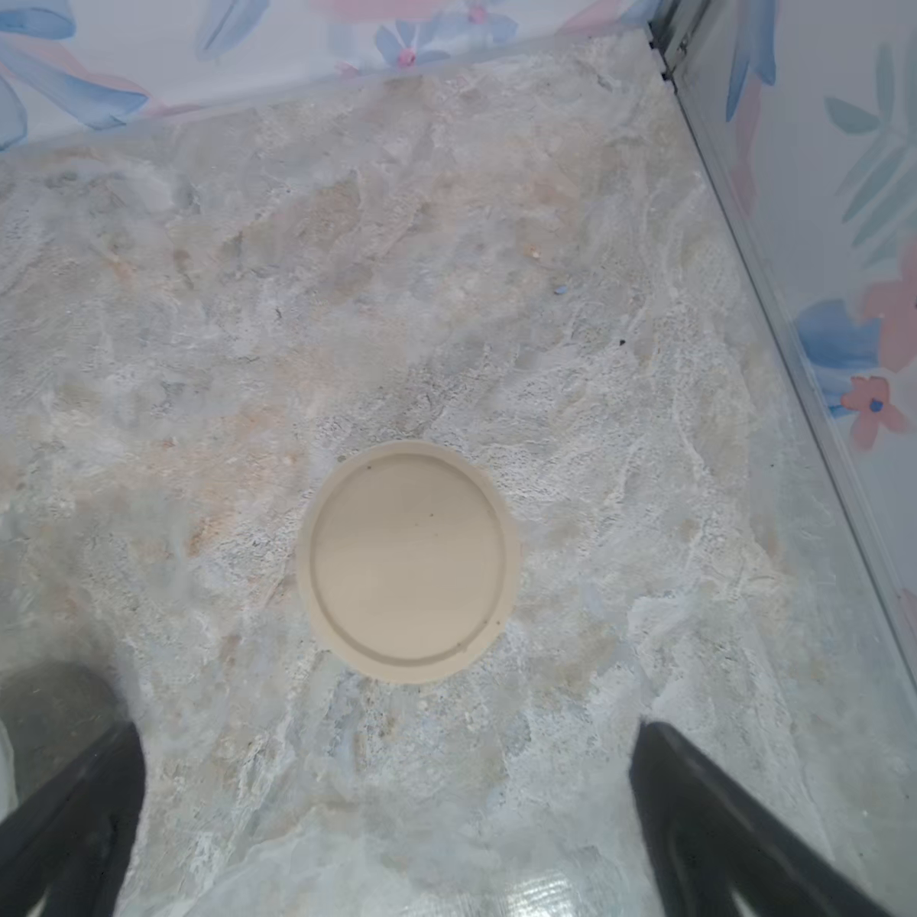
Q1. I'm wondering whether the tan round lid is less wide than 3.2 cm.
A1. nope

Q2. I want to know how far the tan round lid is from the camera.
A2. In camera coordinates, the tan round lid has a depth of 18.5 cm.

